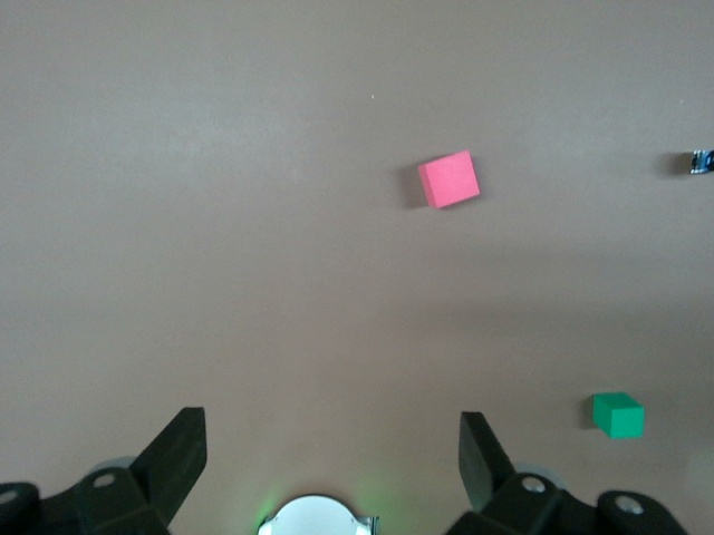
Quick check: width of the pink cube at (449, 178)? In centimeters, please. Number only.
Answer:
6.7
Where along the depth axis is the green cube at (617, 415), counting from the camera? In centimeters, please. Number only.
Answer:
64.8
